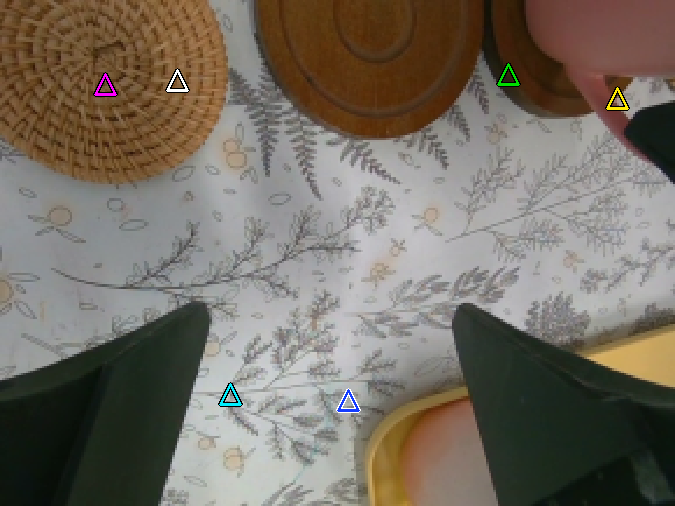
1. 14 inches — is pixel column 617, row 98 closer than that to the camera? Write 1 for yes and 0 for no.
1
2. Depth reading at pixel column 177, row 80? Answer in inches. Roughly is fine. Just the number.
7
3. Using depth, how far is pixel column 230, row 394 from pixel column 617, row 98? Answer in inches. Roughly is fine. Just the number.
11
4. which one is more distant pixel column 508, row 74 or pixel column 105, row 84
pixel column 508, row 74
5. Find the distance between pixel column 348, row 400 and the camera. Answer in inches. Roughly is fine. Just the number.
9
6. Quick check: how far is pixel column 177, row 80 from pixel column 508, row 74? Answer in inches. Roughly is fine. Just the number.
6
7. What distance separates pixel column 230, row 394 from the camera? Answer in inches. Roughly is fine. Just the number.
8
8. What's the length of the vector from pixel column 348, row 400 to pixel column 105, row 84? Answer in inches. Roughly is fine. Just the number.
8
